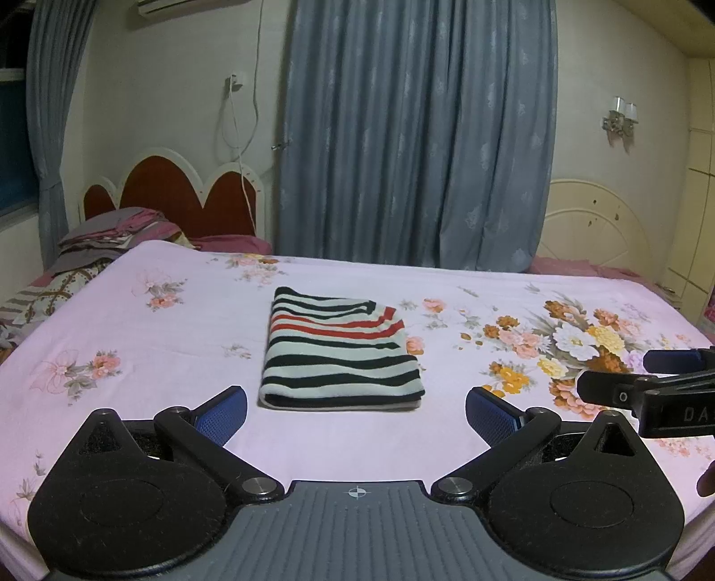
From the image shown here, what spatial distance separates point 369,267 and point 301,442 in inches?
23.93

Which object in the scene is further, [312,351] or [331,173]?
[331,173]

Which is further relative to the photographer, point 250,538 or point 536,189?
point 536,189

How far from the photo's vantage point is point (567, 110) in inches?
61.25

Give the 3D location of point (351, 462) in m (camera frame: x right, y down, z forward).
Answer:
(-0.006, 0.180, 0.349)

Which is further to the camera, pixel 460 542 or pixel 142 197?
pixel 142 197

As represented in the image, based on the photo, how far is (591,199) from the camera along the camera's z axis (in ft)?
5.896

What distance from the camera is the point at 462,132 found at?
1619 millimetres

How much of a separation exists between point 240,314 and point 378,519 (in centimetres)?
61.5

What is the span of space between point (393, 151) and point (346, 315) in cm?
145.0

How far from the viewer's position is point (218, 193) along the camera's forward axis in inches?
70.91

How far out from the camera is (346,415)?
414 mm

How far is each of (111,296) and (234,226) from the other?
1.377 metres

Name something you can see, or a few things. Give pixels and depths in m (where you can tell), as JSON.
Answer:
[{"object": "folded striped shirt", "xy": [339, 352], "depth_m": 0.469}, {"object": "wall lamp", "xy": [621, 119]}, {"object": "red scalloped headboard", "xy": [178, 201], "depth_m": 1.789}, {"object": "pink floral bedsheet", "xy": [133, 339], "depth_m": 0.495}]

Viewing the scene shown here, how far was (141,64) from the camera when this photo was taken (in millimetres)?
1412

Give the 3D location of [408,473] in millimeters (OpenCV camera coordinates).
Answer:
(57, 192, 337)

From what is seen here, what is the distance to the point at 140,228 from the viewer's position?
4.517 ft

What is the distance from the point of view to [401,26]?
4.540ft
